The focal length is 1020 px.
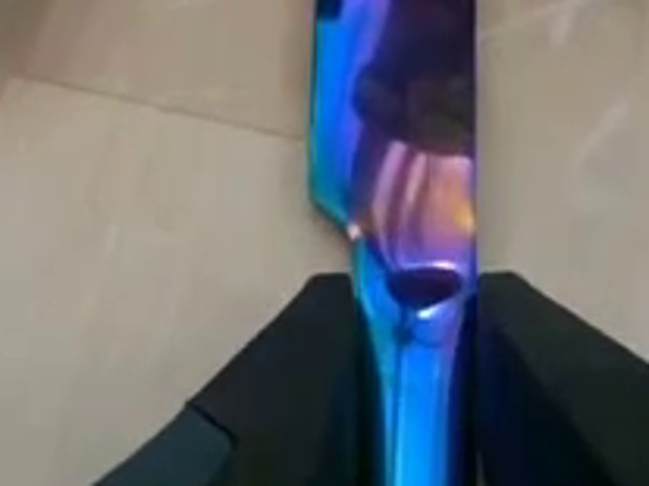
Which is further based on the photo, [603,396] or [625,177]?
[625,177]

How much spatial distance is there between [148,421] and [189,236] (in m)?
0.02

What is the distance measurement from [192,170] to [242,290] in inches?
0.59

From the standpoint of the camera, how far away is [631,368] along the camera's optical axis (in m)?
0.08

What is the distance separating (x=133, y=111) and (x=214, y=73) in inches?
0.40

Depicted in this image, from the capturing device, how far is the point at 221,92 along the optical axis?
0.11 m

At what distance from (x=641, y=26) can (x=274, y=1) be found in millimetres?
43

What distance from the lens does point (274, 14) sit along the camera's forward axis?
0.389ft

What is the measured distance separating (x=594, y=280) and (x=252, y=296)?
35 millimetres

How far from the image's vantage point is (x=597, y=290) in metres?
0.10

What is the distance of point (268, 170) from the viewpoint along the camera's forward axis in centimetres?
11.0

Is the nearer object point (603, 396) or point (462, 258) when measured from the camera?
point (603, 396)

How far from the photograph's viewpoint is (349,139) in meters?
0.11

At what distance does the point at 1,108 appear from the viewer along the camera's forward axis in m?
0.11

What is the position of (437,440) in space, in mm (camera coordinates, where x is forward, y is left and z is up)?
(95, -10, -18)

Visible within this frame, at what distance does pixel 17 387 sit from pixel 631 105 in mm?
71

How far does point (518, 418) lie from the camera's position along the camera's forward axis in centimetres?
8.8

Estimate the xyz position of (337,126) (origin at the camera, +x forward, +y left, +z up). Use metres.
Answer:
(0.108, -0.001, 0.012)

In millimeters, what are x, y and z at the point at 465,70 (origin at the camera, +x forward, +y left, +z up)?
(110, -15, 19)

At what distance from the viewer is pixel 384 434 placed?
9.5 cm

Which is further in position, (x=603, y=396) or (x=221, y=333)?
(x=221, y=333)
